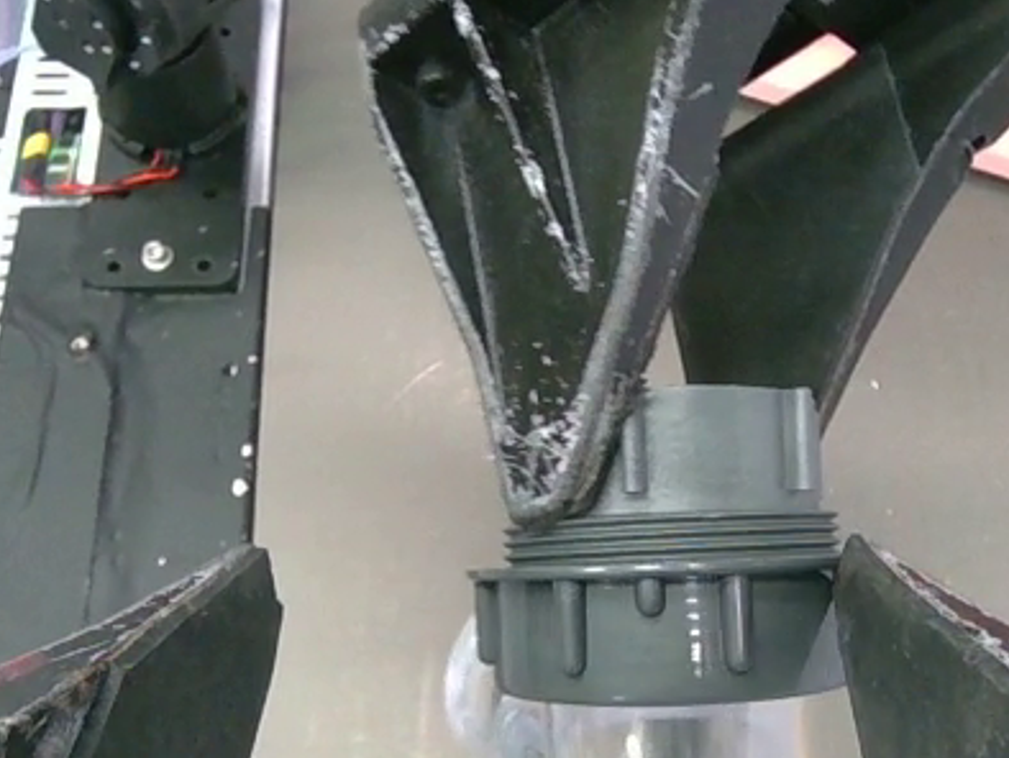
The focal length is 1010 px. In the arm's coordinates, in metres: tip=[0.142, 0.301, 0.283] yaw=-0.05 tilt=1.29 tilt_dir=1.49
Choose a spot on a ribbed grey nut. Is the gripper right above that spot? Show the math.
Ribbed grey nut: at (659, 626)
Where the gripper would land: (558, 569)
Offset right in the image ≈ 0.014 m
Offset up in the image ≈ -0.009 m
Image right, in the arm's axes = (cos(yaw), sin(yaw)) = (cos(-0.05), sin(-0.05)) = (0.999, -0.050)
Image up, in the arm's axes = (-sin(yaw), cos(yaw)) = (0.050, 0.999)
Move = offset right * image right + offset up * image up = 0.014 * (0.999, -0.050) + (-0.009) * (0.050, 0.999) = (0.014, -0.010) m
New position = tip + move = (0.142, 0.301) + (0.014, -0.010) = (0.156, 0.291) m
Distance to move = sqrt(0.014^2 + (-0.010)^2) = 0.017 m
Lined up (within 0.02 m)? 0.017 < 0.02, so yes
